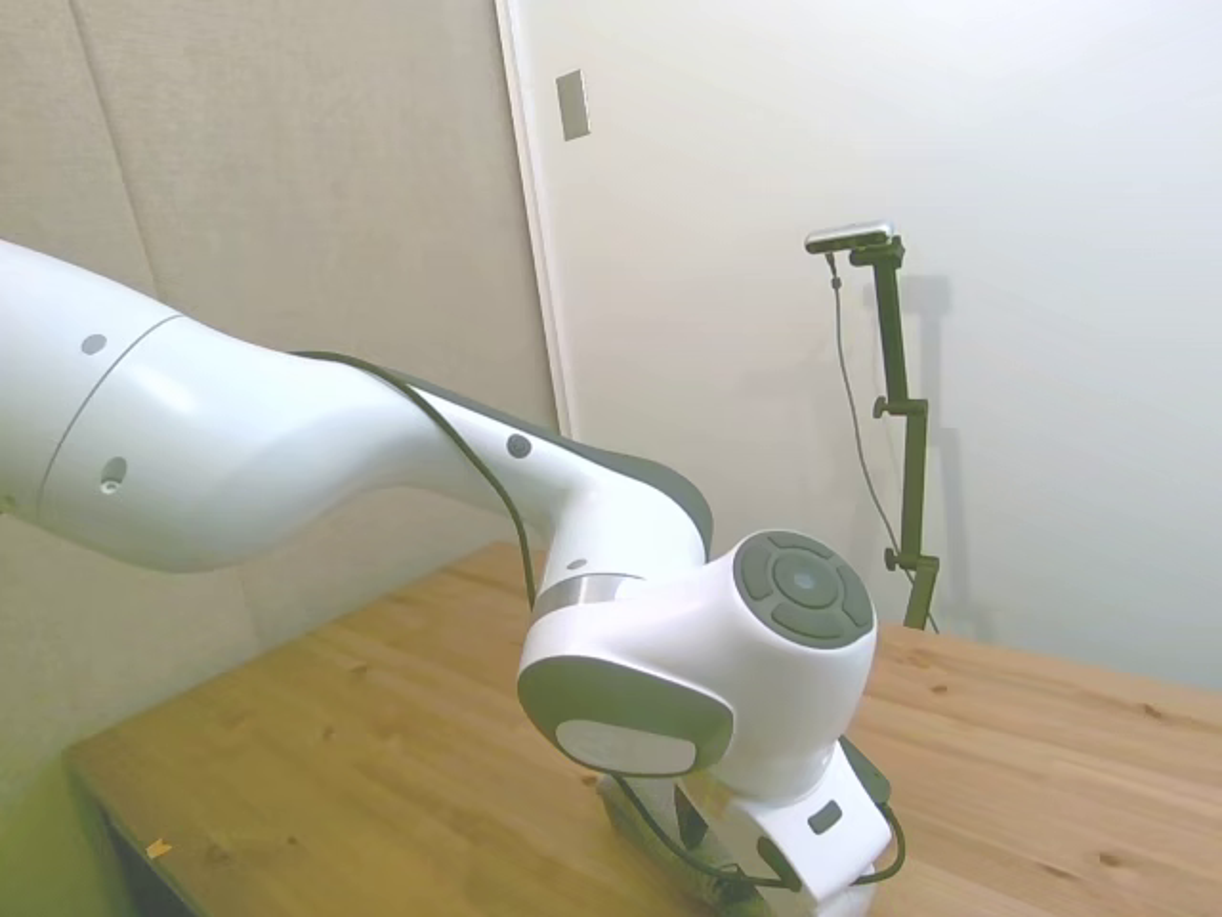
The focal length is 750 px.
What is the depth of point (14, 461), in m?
0.29
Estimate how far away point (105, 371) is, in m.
0.29
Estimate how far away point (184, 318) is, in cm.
33.7
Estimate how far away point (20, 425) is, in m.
0.28
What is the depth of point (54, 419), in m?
0.28
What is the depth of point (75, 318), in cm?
29.6
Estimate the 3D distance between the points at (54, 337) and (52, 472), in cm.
5.2
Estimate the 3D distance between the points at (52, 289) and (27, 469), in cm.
7.2
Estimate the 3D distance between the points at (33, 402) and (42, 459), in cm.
2.2
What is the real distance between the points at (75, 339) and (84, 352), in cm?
0.7
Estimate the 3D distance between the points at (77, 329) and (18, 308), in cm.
2.1
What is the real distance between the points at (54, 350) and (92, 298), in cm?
3.0
